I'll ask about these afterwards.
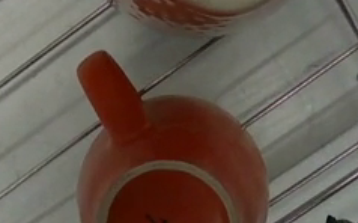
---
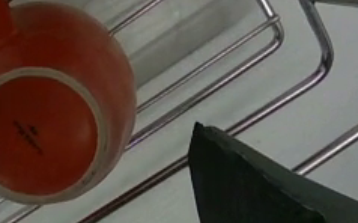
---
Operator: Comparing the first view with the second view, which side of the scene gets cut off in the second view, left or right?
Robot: left
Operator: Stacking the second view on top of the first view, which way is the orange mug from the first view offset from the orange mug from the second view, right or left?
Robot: right
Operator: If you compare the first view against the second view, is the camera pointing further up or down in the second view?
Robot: down
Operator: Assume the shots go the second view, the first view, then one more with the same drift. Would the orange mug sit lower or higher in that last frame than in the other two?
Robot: lower
